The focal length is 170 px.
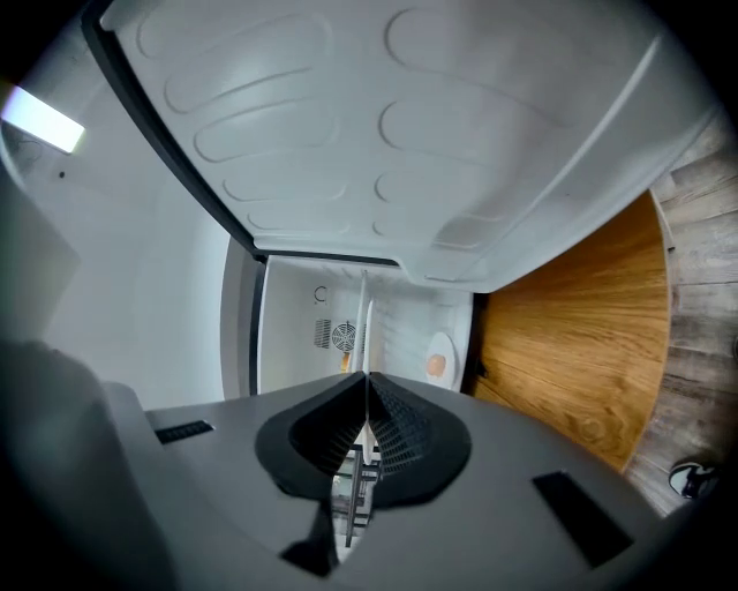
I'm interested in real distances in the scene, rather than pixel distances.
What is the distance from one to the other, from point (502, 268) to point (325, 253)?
0.849ft

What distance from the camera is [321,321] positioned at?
1.726 feet

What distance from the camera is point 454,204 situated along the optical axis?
163 millimetres

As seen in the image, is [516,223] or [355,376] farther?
[516,223]

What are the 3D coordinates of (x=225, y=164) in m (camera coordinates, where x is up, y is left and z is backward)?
(0.120, 0.137, -0.116)

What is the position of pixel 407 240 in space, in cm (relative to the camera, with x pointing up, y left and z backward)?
(6.8, -5.3, -23.1)

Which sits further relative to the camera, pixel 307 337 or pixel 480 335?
pixel 307 337

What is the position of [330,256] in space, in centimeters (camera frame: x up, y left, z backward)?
(5.5, 6.3, -27.6)

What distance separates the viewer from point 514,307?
25.1 cm

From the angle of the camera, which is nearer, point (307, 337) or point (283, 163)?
point (283, 163)

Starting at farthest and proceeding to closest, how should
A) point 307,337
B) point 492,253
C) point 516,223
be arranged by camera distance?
point 307,337 → point 492,253 → point 516,223

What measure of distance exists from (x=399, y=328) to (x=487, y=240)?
373mm

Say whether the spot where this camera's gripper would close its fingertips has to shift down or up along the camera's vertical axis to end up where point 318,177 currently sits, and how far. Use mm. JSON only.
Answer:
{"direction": "up", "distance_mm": 158}

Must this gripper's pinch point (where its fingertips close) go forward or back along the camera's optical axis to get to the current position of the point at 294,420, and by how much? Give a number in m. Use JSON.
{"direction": "back", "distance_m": 0.053}

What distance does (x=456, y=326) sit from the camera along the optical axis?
0.353m

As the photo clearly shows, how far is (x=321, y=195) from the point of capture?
0.542 ft

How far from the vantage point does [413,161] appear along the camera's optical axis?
120mm

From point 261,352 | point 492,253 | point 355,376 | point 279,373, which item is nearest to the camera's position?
point 355,376

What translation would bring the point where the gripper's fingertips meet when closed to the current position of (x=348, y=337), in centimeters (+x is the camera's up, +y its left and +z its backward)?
(-8.8, 5.3, -40.3)

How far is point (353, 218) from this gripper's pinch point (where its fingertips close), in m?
0.167

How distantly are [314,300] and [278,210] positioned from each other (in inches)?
14.57

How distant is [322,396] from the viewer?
76 millimetres

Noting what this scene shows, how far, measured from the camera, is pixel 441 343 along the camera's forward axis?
0.386 metres

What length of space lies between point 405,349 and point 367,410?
0.447 m

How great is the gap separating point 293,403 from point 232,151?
0.645 feet

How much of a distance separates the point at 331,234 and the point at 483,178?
7.40 inches

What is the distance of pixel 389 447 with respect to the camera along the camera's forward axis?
0.078 metres
